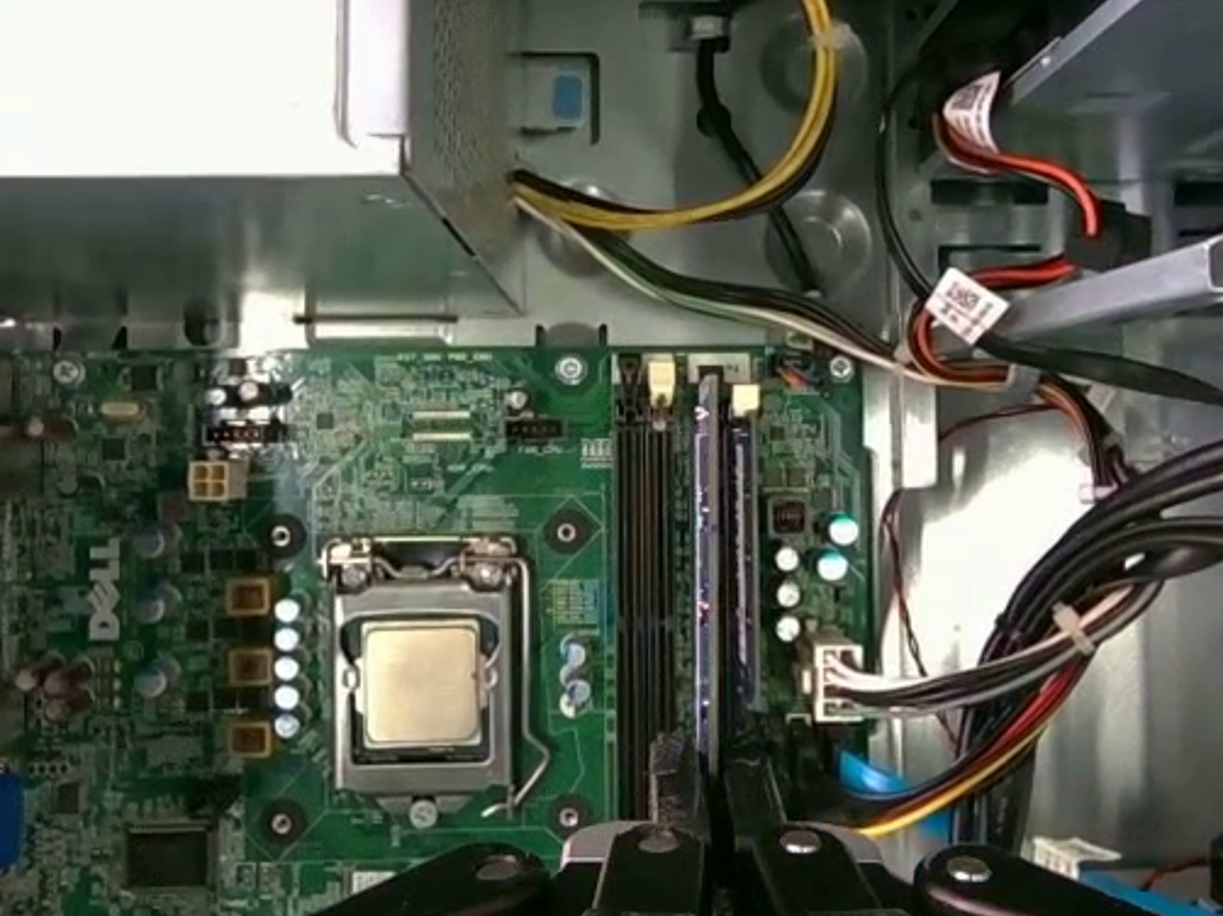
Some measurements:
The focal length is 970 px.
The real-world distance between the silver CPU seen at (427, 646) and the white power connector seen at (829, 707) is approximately 4.1 inches.
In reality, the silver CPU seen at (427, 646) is 1.9 inches wide.
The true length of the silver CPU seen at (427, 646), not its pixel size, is 2.6 inches.
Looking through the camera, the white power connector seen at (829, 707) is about 9.3 inches away.
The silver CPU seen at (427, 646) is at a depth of 9.8 inches.
